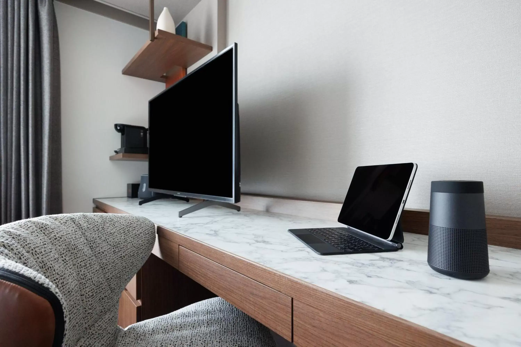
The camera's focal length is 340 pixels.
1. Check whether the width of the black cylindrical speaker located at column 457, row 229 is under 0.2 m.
yes
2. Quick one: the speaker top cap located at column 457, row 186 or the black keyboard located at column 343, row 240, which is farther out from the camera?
black keyboard
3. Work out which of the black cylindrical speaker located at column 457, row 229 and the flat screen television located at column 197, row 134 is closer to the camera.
black cylindrical speaker
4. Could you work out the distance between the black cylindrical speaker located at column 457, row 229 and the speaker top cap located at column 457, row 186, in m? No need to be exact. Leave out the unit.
0.06
